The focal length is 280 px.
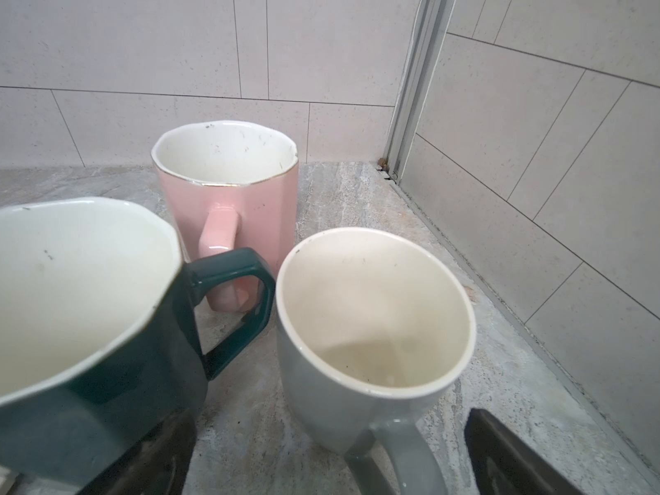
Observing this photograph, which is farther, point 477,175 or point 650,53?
point 477,175

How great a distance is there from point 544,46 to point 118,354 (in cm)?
39.5

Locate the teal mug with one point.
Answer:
(74, 321)

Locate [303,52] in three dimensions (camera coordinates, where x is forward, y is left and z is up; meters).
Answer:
(0.387, 0.036, 0.242)

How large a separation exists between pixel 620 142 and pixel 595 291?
117 millimetres

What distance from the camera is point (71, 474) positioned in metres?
0.092

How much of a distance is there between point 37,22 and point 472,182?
51.1cm

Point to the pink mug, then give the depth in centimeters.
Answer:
(228, 171), 19.4 centimeters

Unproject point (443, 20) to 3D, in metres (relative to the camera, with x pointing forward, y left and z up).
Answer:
(0.387, -0.149, 0.278)

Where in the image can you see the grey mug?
(373, 326)

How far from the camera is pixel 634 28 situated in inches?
8.81

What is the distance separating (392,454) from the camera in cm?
8.9

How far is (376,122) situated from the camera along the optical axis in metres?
0.474

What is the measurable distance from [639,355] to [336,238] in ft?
0.902

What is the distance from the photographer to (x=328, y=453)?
155 mm

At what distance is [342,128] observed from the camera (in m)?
0.463

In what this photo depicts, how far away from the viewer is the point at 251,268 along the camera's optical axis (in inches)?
4.80

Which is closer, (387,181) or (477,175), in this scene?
(477,175)

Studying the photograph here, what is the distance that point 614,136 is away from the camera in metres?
0.236
